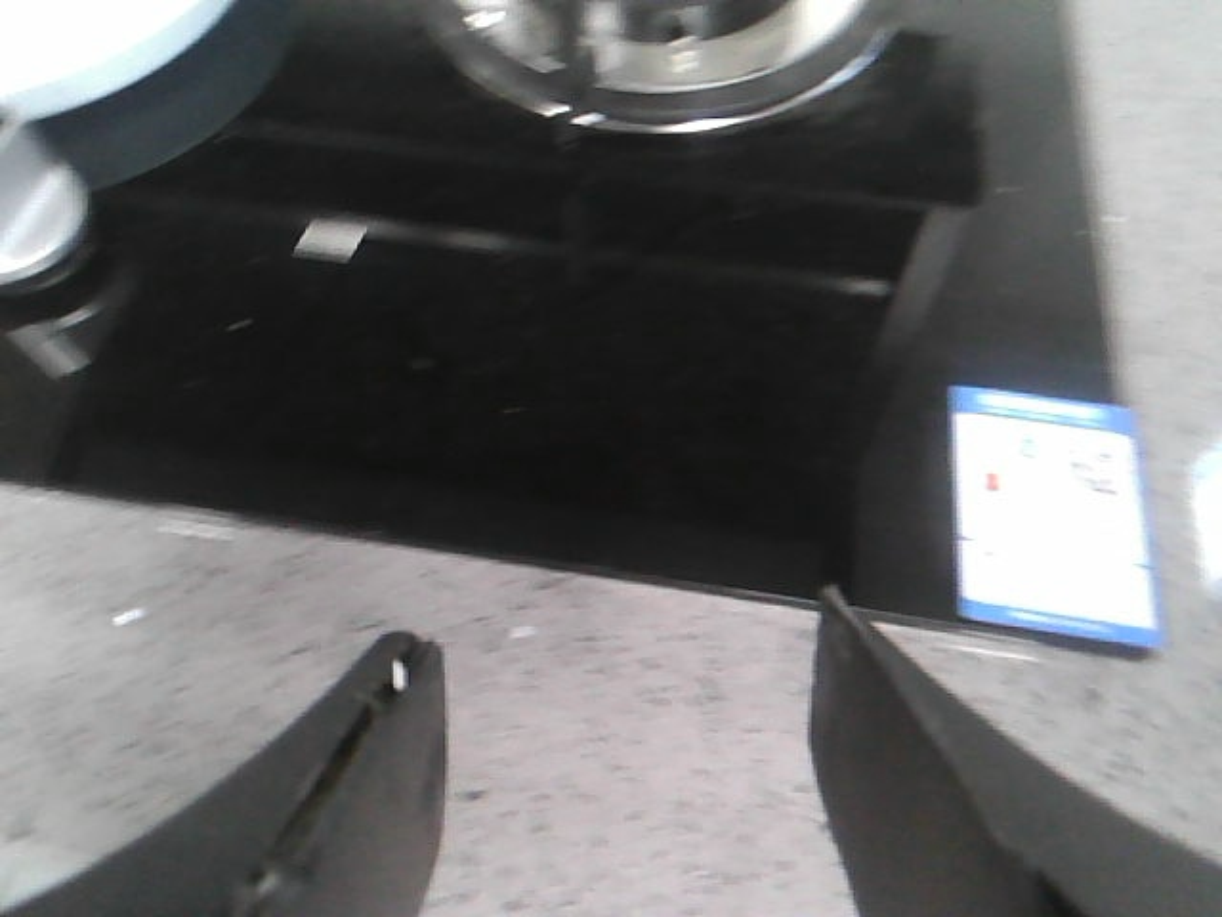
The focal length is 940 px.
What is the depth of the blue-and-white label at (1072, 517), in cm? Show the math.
Real size ≈ 4.9 cm
Opposite edges: (956, 522), (1147, 515)
Size in the image = √((1147 - 956)² + (522 - 515)²) = 191 px
Depth = focal length × real size / size in the image = 940 × 4.9 / 191 = 24.1 cm
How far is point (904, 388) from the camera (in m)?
0.26
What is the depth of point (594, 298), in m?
0.28
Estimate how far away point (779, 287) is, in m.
0.28
